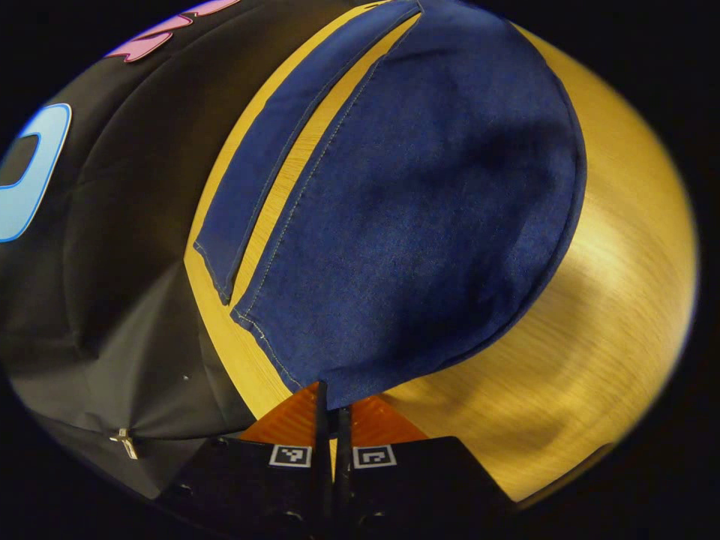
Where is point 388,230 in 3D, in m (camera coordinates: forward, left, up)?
(0.134, -0.016, 0.025)

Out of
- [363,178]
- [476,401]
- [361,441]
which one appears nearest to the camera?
[361,441]

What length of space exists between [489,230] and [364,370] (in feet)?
0.36

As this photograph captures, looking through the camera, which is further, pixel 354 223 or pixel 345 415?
pixel 354 223

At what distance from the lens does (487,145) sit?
9.9 centimetres

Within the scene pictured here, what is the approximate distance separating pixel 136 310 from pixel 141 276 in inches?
3.62

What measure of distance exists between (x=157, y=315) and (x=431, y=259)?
0.58 meters

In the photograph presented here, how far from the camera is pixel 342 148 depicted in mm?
164

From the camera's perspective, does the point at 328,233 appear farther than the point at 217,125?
No

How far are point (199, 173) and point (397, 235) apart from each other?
51.0 cm

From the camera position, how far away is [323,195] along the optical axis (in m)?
0.17

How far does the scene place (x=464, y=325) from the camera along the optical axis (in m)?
0.10

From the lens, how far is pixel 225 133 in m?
0.39

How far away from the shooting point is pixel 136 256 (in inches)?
13.76

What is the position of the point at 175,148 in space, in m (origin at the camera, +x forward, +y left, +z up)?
(0.302, 0.346, 0.273)

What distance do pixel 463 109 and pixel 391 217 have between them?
9.4cm

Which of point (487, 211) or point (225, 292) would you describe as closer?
point (487, 211)

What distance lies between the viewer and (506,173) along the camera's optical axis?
9.4cm

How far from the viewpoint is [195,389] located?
1.126 ft

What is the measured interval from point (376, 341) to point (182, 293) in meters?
0.54

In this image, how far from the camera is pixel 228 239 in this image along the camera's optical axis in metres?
0.28

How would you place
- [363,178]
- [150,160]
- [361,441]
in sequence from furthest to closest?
[150,160] → [363,178] → [361,441]

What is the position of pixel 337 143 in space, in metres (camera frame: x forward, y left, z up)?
(0.167, 0.016, 0.115)
